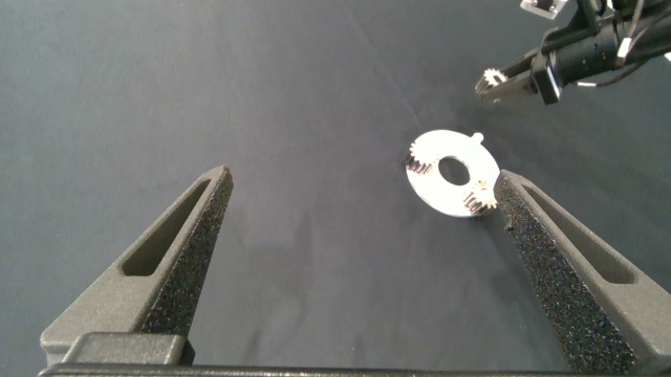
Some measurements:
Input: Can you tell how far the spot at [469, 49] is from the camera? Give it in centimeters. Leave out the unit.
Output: 63.2
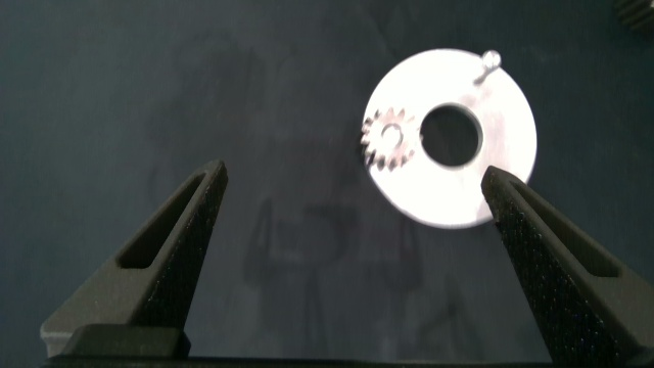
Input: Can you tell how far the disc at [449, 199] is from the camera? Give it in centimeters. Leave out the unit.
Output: 25.8
